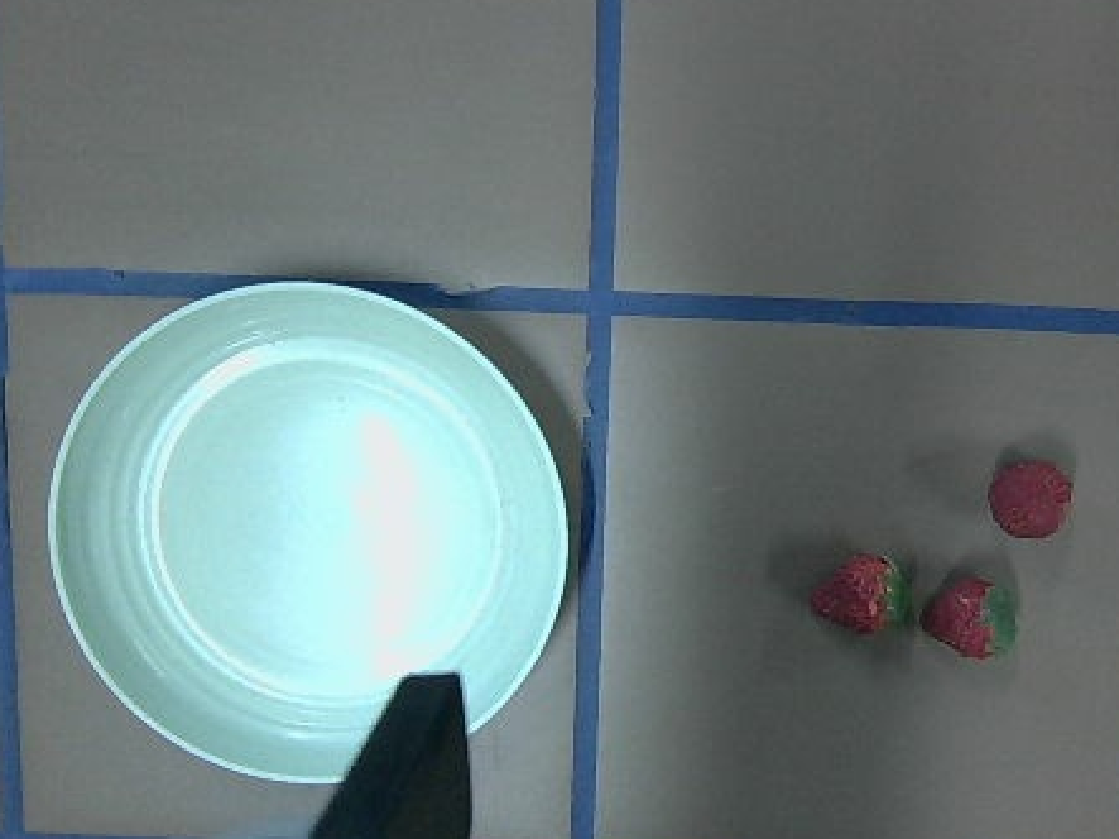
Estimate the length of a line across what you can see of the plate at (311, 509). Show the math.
Actual size ≈ 19.3 cm
Edges: (65, 613), (543, 440)
Size in pixels = sqrt((543 - 65)^2 + (613 - 440)^2) = 508 px
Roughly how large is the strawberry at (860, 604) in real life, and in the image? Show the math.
Actual size ≈ 3.0 cm
Edges: (839, 623), (898, 571)
Size in pixels = sqrt((898 - 839)^2 + (623 - 571)^2) = 79 px
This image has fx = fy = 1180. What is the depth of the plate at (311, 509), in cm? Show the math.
Depth = focal length * actual size / size in pixels = 1180 * 19.3 / 508 = 44.8 cm
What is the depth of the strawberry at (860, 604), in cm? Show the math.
Depth = focal length * actual size / size in pixels = 1180 * 3.0 / 79 = 44.8 cm
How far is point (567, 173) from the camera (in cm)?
45.3
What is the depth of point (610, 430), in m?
0.468
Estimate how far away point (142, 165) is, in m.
0.449
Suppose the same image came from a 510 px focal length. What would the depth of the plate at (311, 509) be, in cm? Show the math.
Depth = focal length * actual size / size in pixels = 510 * 19.3 / 508 = 19.4 cm
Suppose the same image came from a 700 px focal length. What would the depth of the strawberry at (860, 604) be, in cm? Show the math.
Depth = focal length * actual size / size in pixels = 700 * 3.0 / 79 = 26.6 cm
